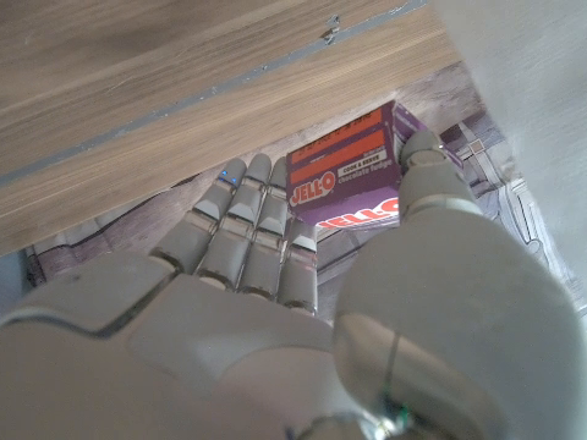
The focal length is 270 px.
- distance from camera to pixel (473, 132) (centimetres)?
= 60.5
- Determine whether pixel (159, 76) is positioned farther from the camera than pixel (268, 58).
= No.
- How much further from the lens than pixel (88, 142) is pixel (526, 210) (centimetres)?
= 30.6
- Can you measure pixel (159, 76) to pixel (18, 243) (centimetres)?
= 46.9
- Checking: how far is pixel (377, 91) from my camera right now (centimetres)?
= 57.7
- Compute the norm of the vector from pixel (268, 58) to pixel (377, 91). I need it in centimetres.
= 34.5
